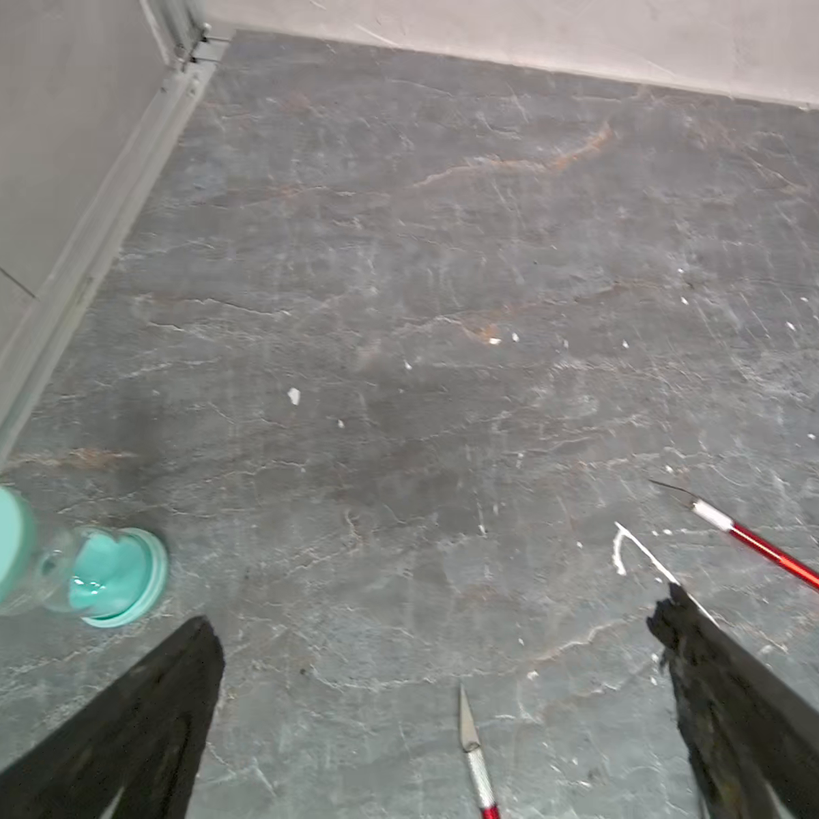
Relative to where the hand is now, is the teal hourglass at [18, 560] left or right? left
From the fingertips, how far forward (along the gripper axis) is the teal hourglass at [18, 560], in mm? 50
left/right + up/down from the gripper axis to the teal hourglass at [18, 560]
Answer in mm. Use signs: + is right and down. [-142, 28]
